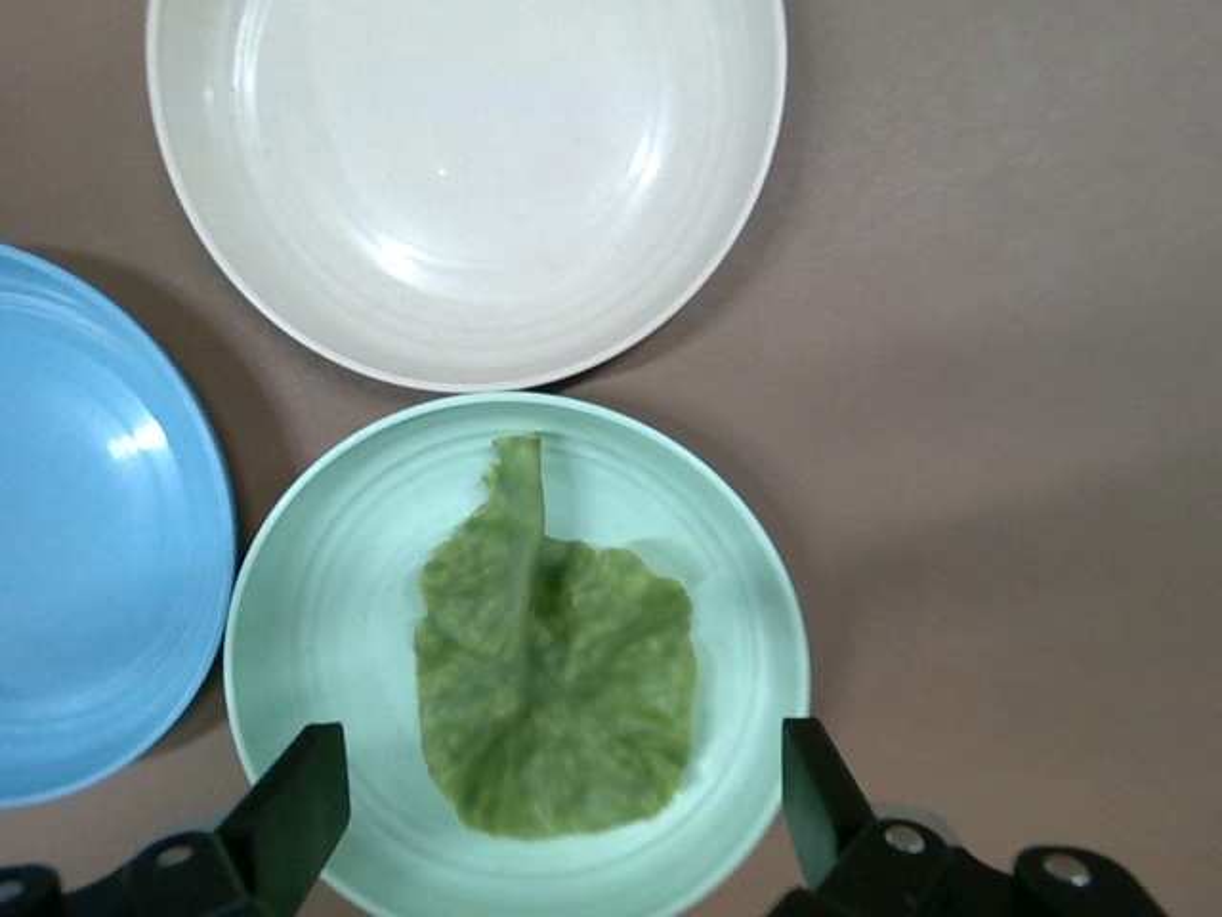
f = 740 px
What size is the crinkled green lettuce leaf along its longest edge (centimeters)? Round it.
14cm
